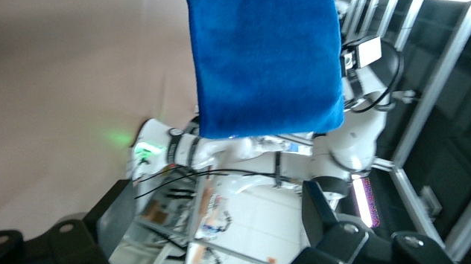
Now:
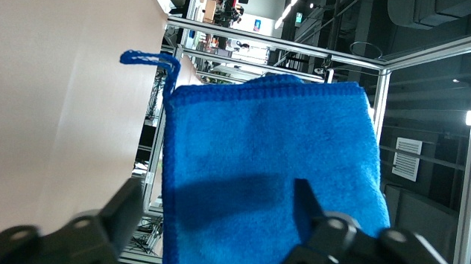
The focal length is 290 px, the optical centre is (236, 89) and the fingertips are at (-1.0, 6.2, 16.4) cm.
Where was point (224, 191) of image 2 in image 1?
[226, 49]
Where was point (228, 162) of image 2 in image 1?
[227, 32]
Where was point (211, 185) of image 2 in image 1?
[218, 46]
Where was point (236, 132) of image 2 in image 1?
[231, 14]
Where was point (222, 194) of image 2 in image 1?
[225, 51]
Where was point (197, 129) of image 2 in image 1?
[206, 13]
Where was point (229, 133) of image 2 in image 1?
[226, 15]
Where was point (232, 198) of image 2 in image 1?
[231, 54]
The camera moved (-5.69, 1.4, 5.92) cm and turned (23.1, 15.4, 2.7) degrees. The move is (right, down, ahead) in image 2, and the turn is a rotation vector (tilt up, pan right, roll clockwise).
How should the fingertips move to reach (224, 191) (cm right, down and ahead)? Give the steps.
Match in image 1: (226, 49)
Lens distortion: small
Without the rotation = (226, 49) rotated by (-23.1, -15.4, -2.7) degrees = (144, 172)
Parallax in x = 144 - 224 = -80 px
Pixels from centre = 144 - 236 = -92 px
Depth = (focal length × move right - pixels from centre × move ahead) / parallax = (290 × (-5.69) - (-92) × 5.92) / (-80) = (-1650.1 - (-544.64)) / (-80) = -1105.46 / (-80) = 13.8 cm
Right of the camera = (x - centre x) × depth / focal length = (224 - 236) × 13.8 / 290 = -0.6 cm
Down from the camera = (y - centre y) × depth / focal length = (191 - 89) × 13.8 / 290 = 4.9 cm
From the fingertips = (right, down, depth) - fingertips = (-0.6, 4.9, 13.8) - (-1.0, 6.2, 16.4) = (0.4, -1.3, -2.6) cm
Between the fingers? maybe
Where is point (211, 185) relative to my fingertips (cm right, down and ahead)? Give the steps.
Match in image 1: (218, 46)
Lens distortion: small
Without the rotation = (218, 46) rotated by (-23.1, -15.4, -2.7) degrees = (135, 170)
Parallax in x = 135 - 211 = -76 px
Pixels from centre = 135 - 236 = -101 px
Depth = (focal length × move right - pixels from centre × move ahead) / parallax = (290 × (-5.69) - (-101) × 5.92) / (-76) = (-1650.1 - (-597.92)) / (-76) = -1052.18 / (-76) = 13.8 cm
Right of the camera = (x - centre x) × depth / focal length = (211 - 236) × 13.8 / 290 = -1.2 cm
Down from the camera = (y - centre y) × depth / focal length = (185 - 89) × 13.8 / 290 = 4.6 cm
From the fingertips = (right, down, depth) - fingertips = (-1.2, 4.6, 13.8) - (-1.0, 6.2, 16.4) = (-0.2, -1.6, -2.6) cm
Between the fingers? no
